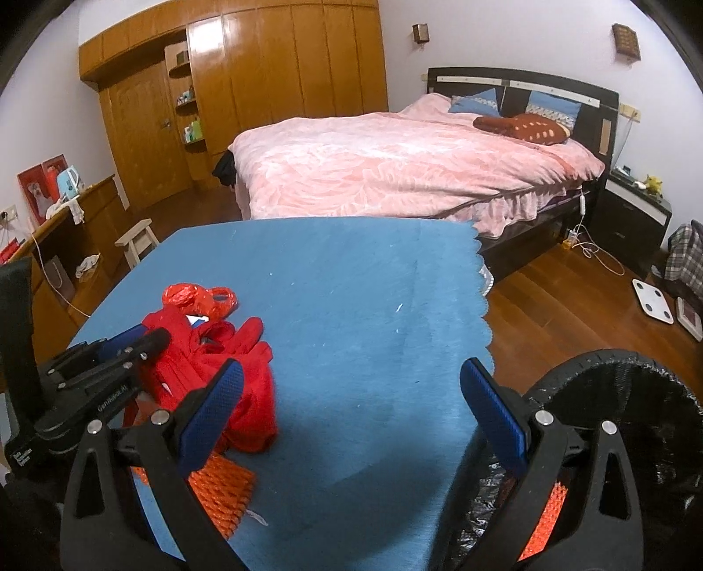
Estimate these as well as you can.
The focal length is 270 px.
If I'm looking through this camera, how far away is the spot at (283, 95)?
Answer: The spot at (283, 95) lies at roughly 2.363 m from the camera.
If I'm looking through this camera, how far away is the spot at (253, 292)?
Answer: The spot at (253, 292) lies at roughly 0.309 m from the camera.
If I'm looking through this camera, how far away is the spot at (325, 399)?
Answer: The spot at (325, 399) lies at roughly 0.199 m from the camera.
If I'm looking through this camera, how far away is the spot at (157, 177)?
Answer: The spot at (157, 177) lies at roughly 2.562 m from the camera.
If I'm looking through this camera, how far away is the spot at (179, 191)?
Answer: The spot at (179, 191) lies at roughly 2.799 m from the camera.
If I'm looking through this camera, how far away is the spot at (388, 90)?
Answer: The spot at (388, 90) lies at roughly 2.780 m from the camera.
